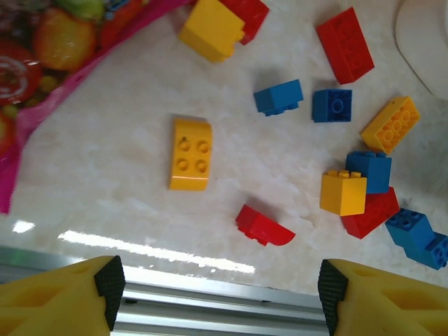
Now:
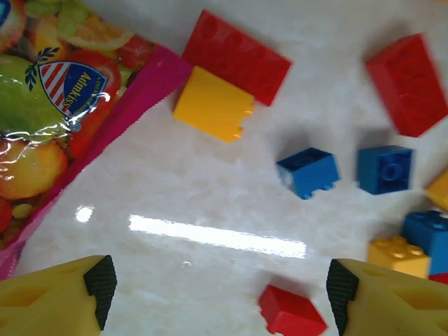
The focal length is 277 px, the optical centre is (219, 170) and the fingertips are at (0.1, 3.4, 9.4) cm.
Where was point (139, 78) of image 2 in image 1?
out of view
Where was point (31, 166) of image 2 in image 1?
[67, 38]
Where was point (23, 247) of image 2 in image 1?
[30, 135]
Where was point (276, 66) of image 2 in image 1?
[259, 8]
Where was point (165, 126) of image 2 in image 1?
[170, 47]
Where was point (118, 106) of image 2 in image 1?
[143, 9]
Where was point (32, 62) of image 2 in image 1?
out of view
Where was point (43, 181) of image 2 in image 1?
[73, 57]
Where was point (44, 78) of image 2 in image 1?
out of view
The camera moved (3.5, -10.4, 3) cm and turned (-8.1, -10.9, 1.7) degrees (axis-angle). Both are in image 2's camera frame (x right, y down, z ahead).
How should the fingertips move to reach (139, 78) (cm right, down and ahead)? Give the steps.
In image 1: out of view, so can't triangulate
Estimated depth ≈ 15.5 cm
Right of the camera = (x − centre x) × depth ÷ focal length = (139 − 219) × 15.5 ÷ 277 = -4.5 cm
Down from the camera = (y − centre y) × depth ÷ focal length = (78 − 170) × 15.5 ÷ 277 = -5.1 cm
Offset = (right, down, depth) − fingertips = (-4.5, -5.1, 15.5) − (0.1, 3.4, 9.4) = (-4.6, -8.5, 6.1) cm
Between the fingers? no
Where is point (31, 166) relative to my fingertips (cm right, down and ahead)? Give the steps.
In image 1: (67, 38)
Lens distortion: small
With the camera's turn undone = (67, 38) rotated by (8.1, 10.9, -1.7) degrees = (117, 4)
Shift in y = 4 − 166 = -162 px
Pixels from centre = 4 − 170 = -166 px
Depth = (focal length × move down − pixels from centre × move ahead) ÷ shift = (277 × (-10.4) − (-166) × 3) ÷ (-162) = (-2880.8 − (-498)) ÷ (-162) = -2382.8 ÷ (-162) = 14.7 cm
Right of the camera = (x − centre x) × depth ÷ focal length = (31 − 219) × 14.7 ÷ 277 = -10.0 cm
Down from the camera = (y − centre y) × depth ÷ focal length = (166 − 170) × 14.7 ÷ 277 = -0.2 cm
Offset = (right, down, depth) − fingertips = (-10.0, -0.2, 14.7) − (0.1, 3.4, 9.4) = (-10.1, -3.6, 5.3) cm
Between the fingers? no
